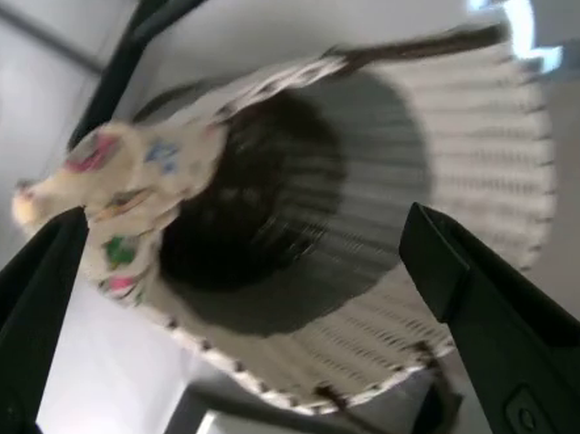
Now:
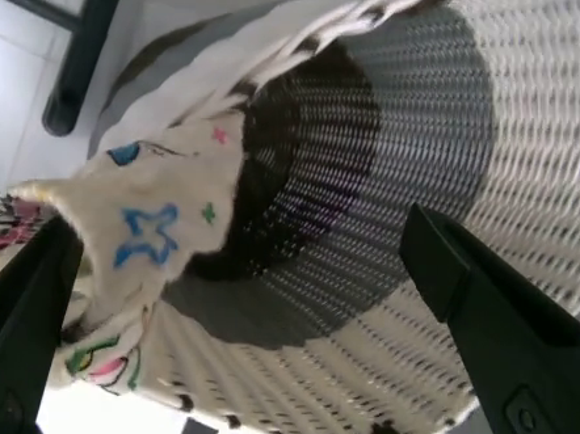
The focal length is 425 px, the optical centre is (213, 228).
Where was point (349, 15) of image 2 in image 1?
[295, 73]
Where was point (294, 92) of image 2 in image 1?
[278, 145]
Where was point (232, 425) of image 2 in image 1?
[204, 349]
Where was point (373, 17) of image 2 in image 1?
[309, 76]
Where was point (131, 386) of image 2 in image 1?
[138, 299]
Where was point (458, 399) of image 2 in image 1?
[386, 376]
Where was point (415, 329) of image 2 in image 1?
[361, 331]
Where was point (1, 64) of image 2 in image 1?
[42, 101]
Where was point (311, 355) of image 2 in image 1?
[275, 346]
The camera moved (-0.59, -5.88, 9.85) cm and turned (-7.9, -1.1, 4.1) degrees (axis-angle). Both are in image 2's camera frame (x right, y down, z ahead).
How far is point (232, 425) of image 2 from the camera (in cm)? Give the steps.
In image 1: (204, 349)
Lens distortion: small
With the camera's turn undone = (204, 349) rotated by (7.9, 1.1, -4.1) degrees = (219, 288)
Shift in y = 288 − 425 = -137 px
Pixels from centre = 288 − 228 = 60 px
Depth = (focal length × move down − pixels from centre × move ahead) / shift = (425 × (-5.88) − 60 × 9.85) / (-137) = (-2499 − 591) / (-137) = -3090 / (-137) = 22.6 cm
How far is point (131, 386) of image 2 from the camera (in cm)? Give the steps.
In image 1: (138, 299)
Lens distortion: small
With the camera's turn undone = (138, 299) rotated by (7.9, 1.1, -4.1) degrees = (150, 244)
Shift in y = 244 − 386 = -142 px
Pixels from centre = 244 − 228 = 16 px
Depth = (focal length × move down − pixels from centre × move ahead) / shift = (425 × (-5.88) − 16 × 9.85) / (-142) = (-2499 − 157.6) / (-142) = -2656.6 / (-142) = 18.7 cm
